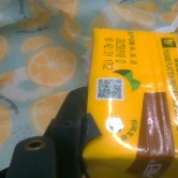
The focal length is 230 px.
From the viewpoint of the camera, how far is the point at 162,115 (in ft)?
0.261

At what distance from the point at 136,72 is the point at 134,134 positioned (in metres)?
0.027

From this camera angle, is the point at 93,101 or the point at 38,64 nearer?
the point at 93,101

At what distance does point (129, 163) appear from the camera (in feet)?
0.241

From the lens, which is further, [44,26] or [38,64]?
[44,26]

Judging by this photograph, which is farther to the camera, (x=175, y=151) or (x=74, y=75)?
(x=74, y=75)

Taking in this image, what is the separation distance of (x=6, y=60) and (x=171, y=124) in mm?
196

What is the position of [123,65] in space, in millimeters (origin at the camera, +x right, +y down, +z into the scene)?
(14, -9, 93)

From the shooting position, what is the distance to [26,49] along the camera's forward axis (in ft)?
0.798

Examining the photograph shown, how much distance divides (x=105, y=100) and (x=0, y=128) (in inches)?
5.19

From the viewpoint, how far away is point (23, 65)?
0.232m

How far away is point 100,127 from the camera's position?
78 millimetres

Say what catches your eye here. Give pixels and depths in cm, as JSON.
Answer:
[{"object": "yellow juice carton", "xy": [136, 116], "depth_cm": 8.0}]

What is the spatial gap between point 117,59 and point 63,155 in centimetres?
4.4

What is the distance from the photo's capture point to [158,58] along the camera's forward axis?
0.097 m

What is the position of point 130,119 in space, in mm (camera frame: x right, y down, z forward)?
(14, 10, 79)

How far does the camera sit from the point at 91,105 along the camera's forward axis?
0.083 metres

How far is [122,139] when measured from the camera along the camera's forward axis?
0.074 meters
